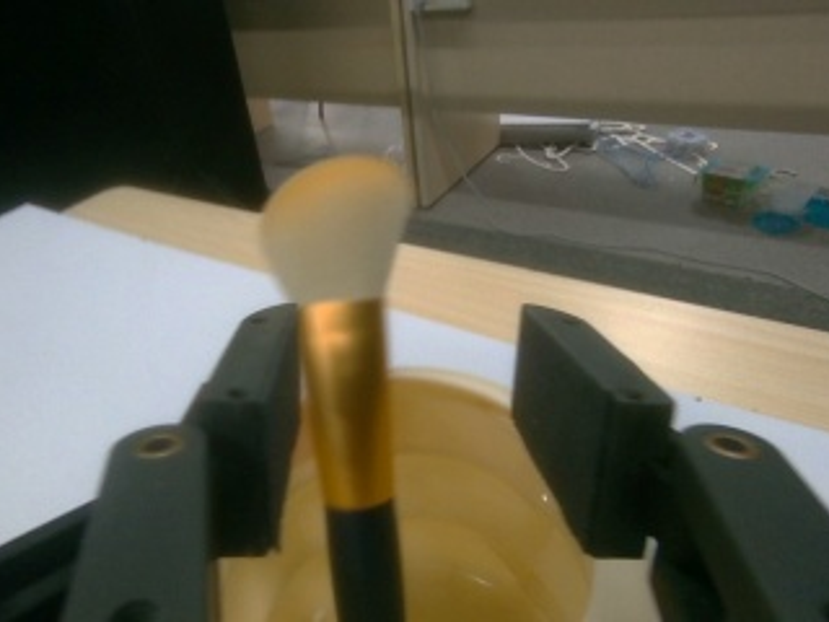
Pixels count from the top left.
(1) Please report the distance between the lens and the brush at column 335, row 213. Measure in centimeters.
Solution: 9.5 cm
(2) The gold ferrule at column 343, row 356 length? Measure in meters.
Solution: 0.037 m
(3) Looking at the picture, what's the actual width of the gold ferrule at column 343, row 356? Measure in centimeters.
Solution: 1.4 cm
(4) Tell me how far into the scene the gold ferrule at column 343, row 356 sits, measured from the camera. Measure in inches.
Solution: 3.9 in
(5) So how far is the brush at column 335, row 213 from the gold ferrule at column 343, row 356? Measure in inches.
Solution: 1.0 in
